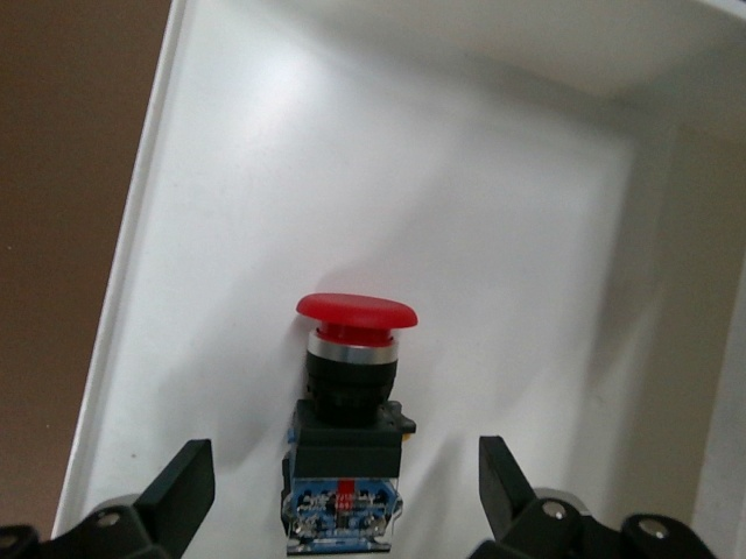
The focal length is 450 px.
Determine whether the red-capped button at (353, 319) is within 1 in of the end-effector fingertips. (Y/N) N
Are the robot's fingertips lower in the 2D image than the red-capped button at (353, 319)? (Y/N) Y
